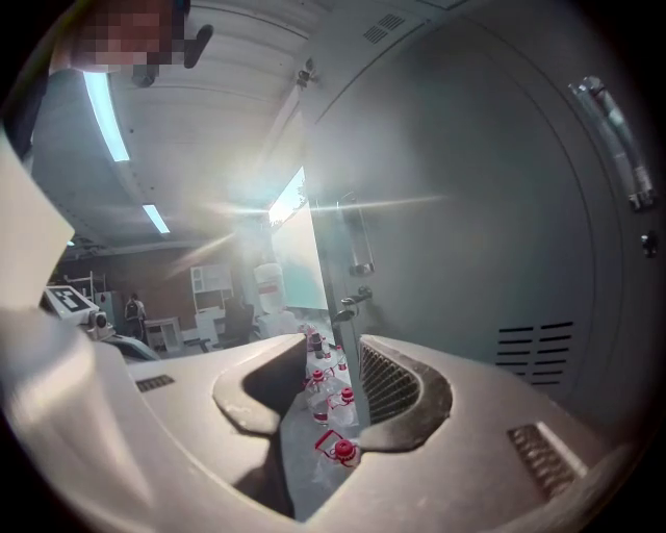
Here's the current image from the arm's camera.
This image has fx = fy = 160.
**Question:** Straight-line distance, the point at (280, 237) to the point at (323, 377)?
Options: 2.15m | 1.05m
**Answer:** 2.15m

**Question:** The point at (204, 265) from the point at (207, 257), distance?
Options: 0.07m | 0.20m | 0.12m
**Answer:** 0.20m

**Question:** How far does the point at (246, 159) lie from the point of view of this shot?
Options: 1.76m | 3.36m
**Answer:** 1.76m

**Question:** What's the distance between the point at (306, 271) and the point at (246, 159)?
Options: 3.33m | 1.74m
**Answer:** 1.74m

**Question:** Which is at a greater distance from the camera, the point at (207, 257) or the point at (306, 271)?
Options: the point at (207, 257) | the point at (306, 271)
**Answer:** the point at (207, 257)

**Question:** Which lies at a shorter distance from the camera: the point at (323, 377) or the point at (204, 265)?
Options: the point at (204, 265) | the point at (323, 377)
**Answer:** the point at (323, 377)

